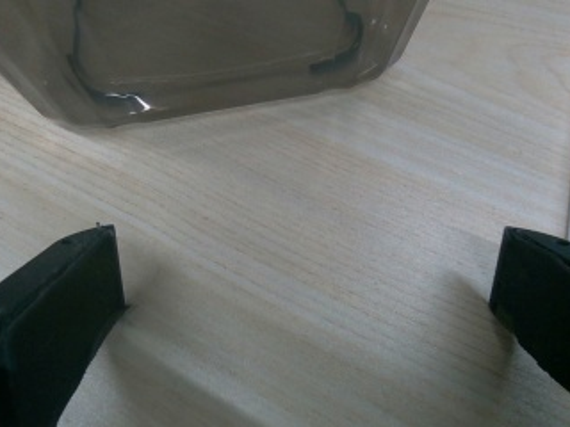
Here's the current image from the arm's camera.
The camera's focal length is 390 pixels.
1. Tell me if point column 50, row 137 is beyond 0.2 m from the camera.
No
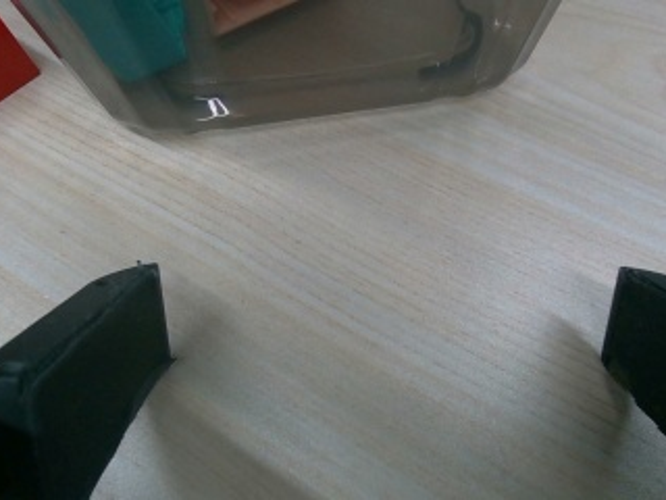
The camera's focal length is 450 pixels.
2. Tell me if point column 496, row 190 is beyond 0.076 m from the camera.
Yes
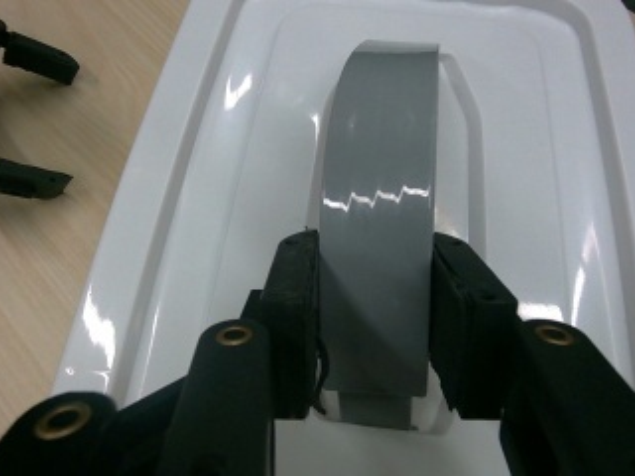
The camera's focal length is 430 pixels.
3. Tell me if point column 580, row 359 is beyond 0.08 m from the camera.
No
